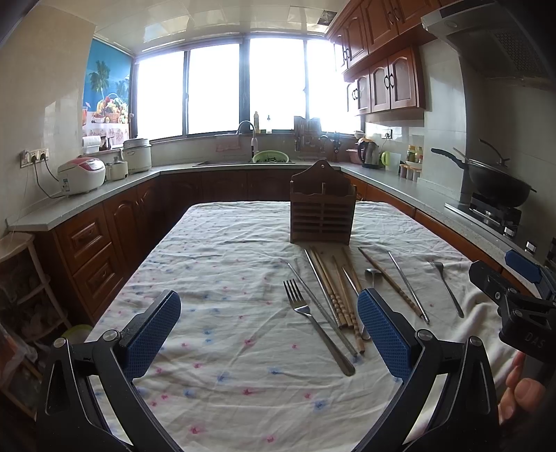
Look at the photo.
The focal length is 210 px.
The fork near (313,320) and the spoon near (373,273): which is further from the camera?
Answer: the spoon
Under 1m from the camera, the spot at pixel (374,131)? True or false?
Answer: false
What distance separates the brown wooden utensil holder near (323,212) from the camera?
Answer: 0.458m
